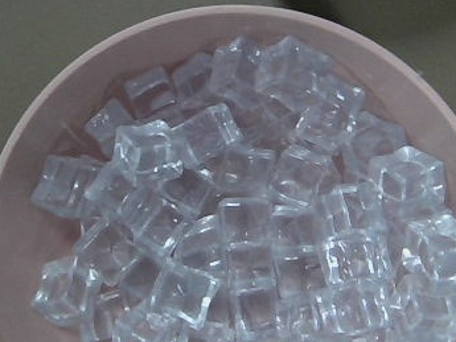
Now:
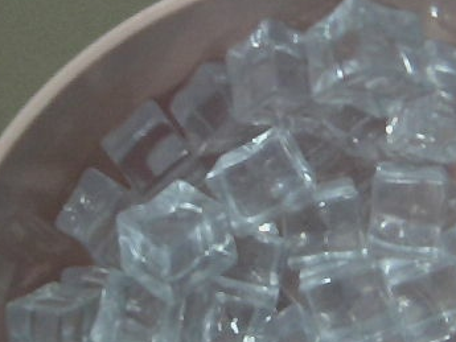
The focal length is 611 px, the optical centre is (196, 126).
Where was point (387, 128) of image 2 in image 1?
[298, 122]
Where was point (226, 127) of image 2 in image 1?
[201, 94]
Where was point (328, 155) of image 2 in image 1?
[260, 129]
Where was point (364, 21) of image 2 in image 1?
[293, 53]
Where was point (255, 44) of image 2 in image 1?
[232, 49]
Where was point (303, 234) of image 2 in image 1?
[233, 174]
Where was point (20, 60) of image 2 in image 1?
[90, 18]
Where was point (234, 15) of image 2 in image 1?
[217, 30]
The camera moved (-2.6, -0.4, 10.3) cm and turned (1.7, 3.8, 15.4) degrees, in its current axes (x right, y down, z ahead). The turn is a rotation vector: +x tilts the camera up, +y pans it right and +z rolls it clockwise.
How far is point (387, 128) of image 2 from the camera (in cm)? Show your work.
Match in image 1: (298, 122)
Lens distortion: small
Corrected for the turn = (298, 122) rotated by (-1.7, -3.8, -15.4) degrees = (255, 119)
Parallax in x = 255 - 387 = -132 px
Pixels from centre = 255 - 196 = 59 px
Depth = (focal length * move right - pixels from centre * move ahead) / parallax = (611 * (-2.6) - 59 * 10.3) / (-132) = (-1588.6 - 607.7) / (-132) = -2196.3 / (-132) = 16.6 cm
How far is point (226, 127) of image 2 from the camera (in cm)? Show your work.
Match in image 1: (201, 94)
Lens distortion: small
Corrected for the turn = (201, 94) rotated by (-1.7, -3.8, -15.4) degrees = (155, 117)
Parallax in x = 155 - 226 = -71 px
Pixels from centre = 155 - 196 = -41 px
Depth = (focal length * move right - pixels from centre * move ahead) / parallax = (611 * (-2.6) - (-41) * 10.3) / (-71) = (-1588.6 - (-422.3)) / (-71) = -1166.3 / (-71) = 16.4 cm
